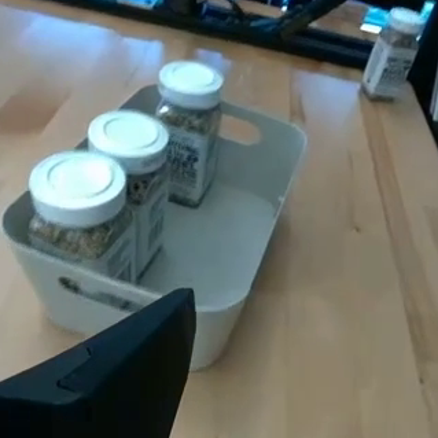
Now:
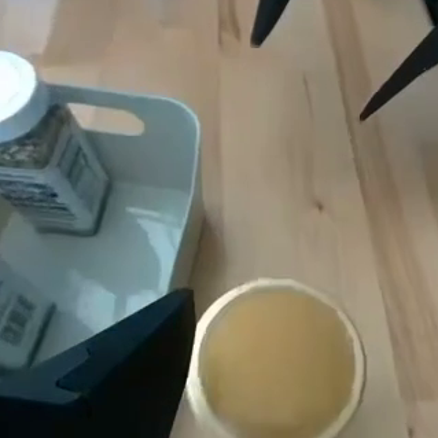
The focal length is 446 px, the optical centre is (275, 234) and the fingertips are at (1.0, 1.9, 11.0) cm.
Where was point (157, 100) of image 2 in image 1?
[278, 122]
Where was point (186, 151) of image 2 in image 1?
[287, 160]
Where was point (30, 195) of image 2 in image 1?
[179, 157]
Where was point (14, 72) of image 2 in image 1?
[211, 73]
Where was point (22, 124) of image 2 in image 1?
[206, 102]
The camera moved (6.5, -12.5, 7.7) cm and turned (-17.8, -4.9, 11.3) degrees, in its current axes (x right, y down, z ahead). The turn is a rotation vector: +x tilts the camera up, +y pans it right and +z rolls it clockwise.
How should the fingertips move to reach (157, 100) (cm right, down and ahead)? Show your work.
In image 1: (278, 122)
Lens distortion: small
Without the rotation = (278, 122) rotated by (17.8, 4.9, -11.3) degrees = (279, -45)
Disparity in y = -45 - 100 = -145 px
Pixels from centre = -45 - 234 = -279 px
Depth = (focal length * move down - pixels from centre * move ahead) / disparity = (446 * (-12.5) - (-279) * 7.7) / (-145) = (-5575 - (-2148.3)) / (-145) = -3426.7 / (-145) = 23.6 cm
Right of the camera = (x - centre x) * depth / focal length = (157 - 275) * 23.6 / 446 = -6.2 cm
Down from the camera = (y - centre y) * depth / focal length = (100 - 234) * 23.6 / 446 = -7.1 cm
From the fingertips = (right, down, depth) - fingertips = (-6.2, -7.1, 23.6) - (1.0, 1.9, 11.0) = (-7.2, -9.0, 12.6) cm
Between the fingers? no
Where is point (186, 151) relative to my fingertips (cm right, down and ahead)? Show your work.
In image 1: (287, 160)
Lens distortion: small
Without the rotation = (287, 160) rotated by (17.8, 4.9, -11.3) degrees = (298, 0)
Disparity in y = 0 - 151 = -151 px
Pixels from centre = 0 - 234 = -234 px
Depth = (focal length * move down - pixels from centre * move ahead) / disparity = (446 * (-12.5) - (-234) * 7.7) / (-151) = (-5575 - (-1801.8)) / (-151) = -3773.2 / (-151) = 25.0 cm
Right of the camera = (x - centre x) * depth / focal length = (186 - 275) * 25.0 / 446 = -5.0 cm
Down from the camera = (y - centre y) * depth / focal length = (151 - 234) * 25.0 / 446 = -4.7 cm
From the fingertips = (right, down, depth) - fingertips = (-5.0, -4.7, 25.0) - (1.0, 1.9, 11.0) = (-6.0, -6.6, 14.0) cm
Between the fingers? no
